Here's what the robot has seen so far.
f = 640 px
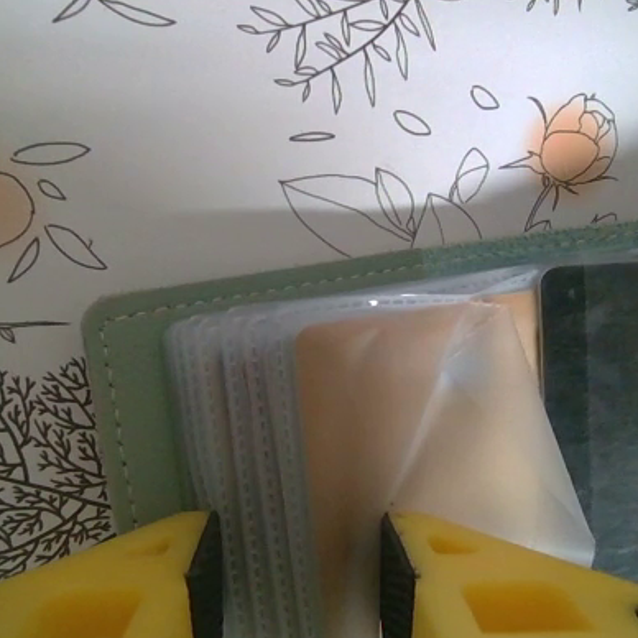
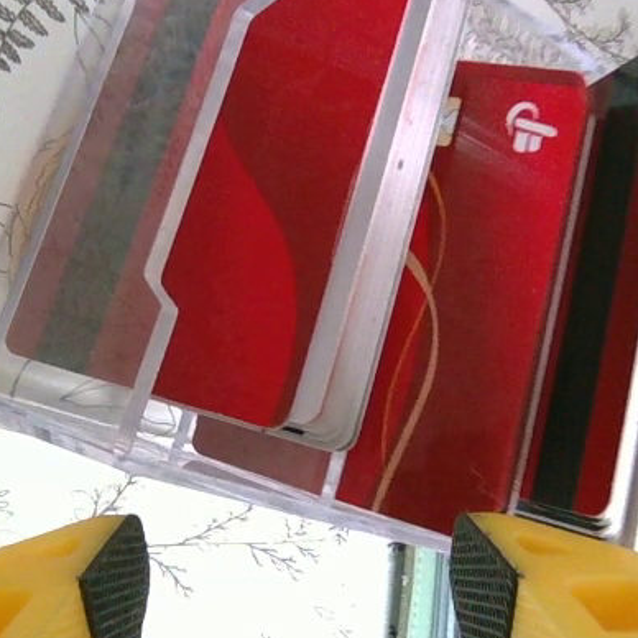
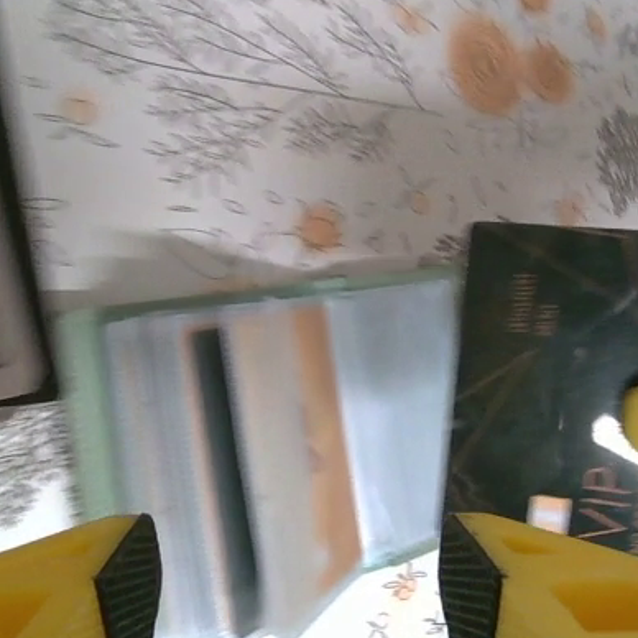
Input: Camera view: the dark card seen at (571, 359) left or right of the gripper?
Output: right
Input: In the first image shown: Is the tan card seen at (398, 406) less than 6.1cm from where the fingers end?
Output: yes
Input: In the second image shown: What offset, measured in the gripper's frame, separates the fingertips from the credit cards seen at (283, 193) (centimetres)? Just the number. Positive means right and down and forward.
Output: -0.3, -4.3, +3.3
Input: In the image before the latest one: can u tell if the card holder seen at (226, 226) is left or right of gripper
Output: left
